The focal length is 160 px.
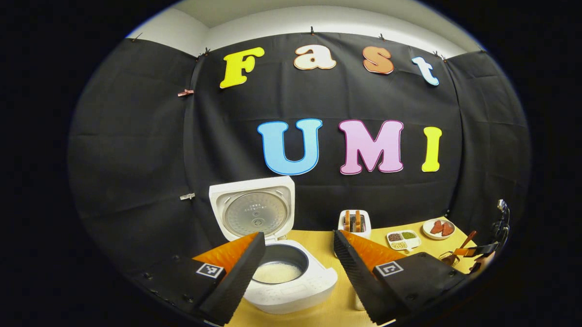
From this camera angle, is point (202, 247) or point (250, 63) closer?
point (250, 63)

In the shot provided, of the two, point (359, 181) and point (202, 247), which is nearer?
point (359, 181)

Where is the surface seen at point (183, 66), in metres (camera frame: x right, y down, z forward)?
(-0.753, -0.757, 0.681)

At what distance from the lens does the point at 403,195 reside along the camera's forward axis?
26.90 inches

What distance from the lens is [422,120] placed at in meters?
0.609

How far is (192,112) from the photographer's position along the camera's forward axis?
0.817 m

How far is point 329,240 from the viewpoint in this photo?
2.158 ft

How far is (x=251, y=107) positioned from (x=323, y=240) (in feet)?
2.862

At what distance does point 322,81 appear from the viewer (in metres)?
0.712

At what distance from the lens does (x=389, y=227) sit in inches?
25.59

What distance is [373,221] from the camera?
732mm

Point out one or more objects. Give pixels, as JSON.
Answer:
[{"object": "cooker", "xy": [295, 281]}]

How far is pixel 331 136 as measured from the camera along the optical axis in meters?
0.741

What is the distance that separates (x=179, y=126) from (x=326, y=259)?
1.118 m

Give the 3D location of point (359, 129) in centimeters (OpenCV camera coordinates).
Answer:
(34.1, -19.1, 70.4)

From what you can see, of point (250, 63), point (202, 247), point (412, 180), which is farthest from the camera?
point (202, 247)

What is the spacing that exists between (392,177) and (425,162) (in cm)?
24.5

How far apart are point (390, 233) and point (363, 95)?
2.661 feet
